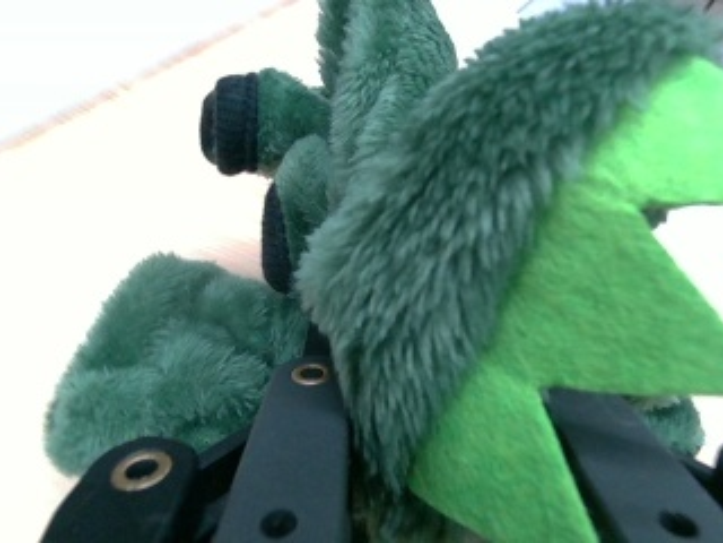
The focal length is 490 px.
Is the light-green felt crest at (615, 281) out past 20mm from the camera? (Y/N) Y
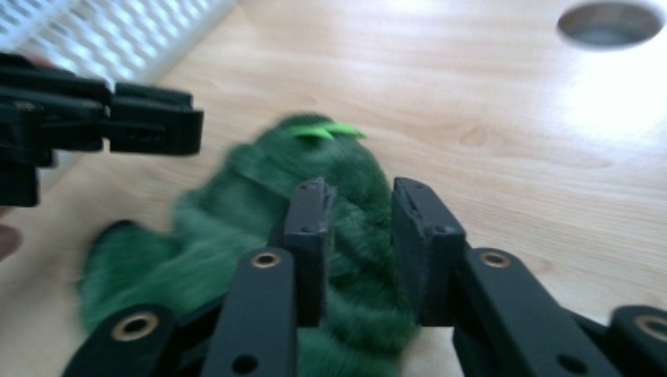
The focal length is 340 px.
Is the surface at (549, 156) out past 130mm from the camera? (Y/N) Y
